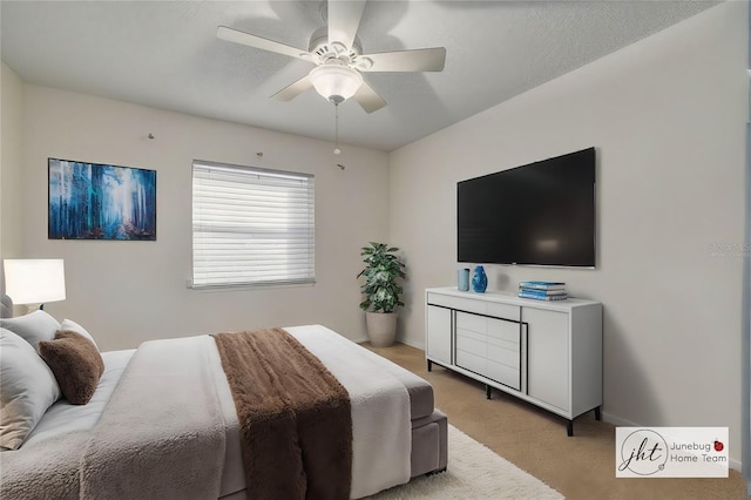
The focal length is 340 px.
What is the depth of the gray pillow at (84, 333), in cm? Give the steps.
Edges: (61, 324), (98, 346)
Actual span ≈ 26.1 cm
Span in the image = √((98 − 61)² + (346 − 324)²) = 43 px
Depth = focal length × actual span / span in the image = 340 × 26.1 / 43 = 206.4 cm
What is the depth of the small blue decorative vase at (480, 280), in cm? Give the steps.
Edges: (479, 264), (479, 293)
Actual span ≈ 26.6 cm
Span in the image = 293 − 264 = 29 px
Depth = focal length × actual span / span in the image = 340 × 26.6 / 29 = 311.9 cm
